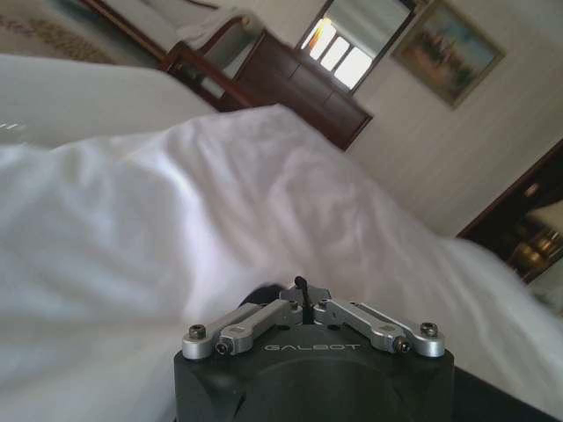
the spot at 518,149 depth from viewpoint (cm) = 329.5
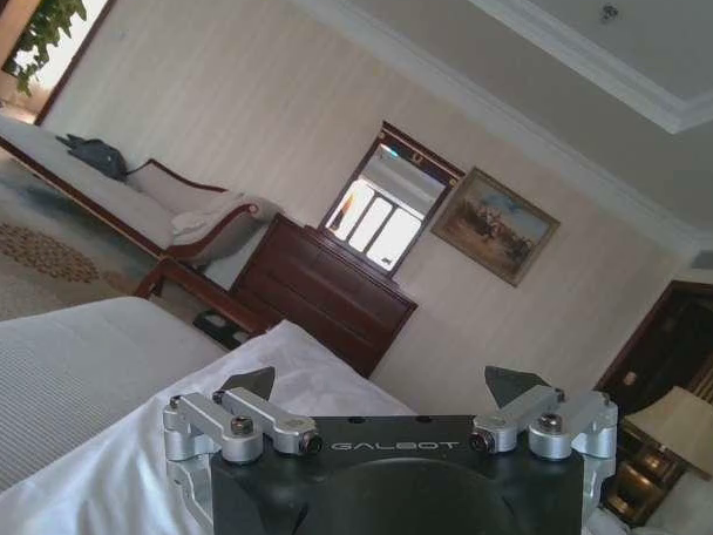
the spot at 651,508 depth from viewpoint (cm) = 231.9
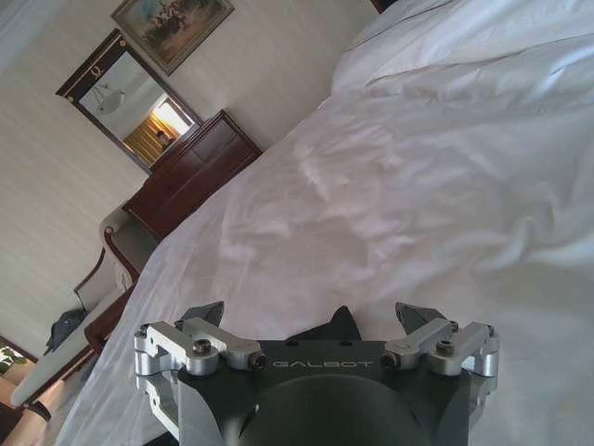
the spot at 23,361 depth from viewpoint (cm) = 452.2
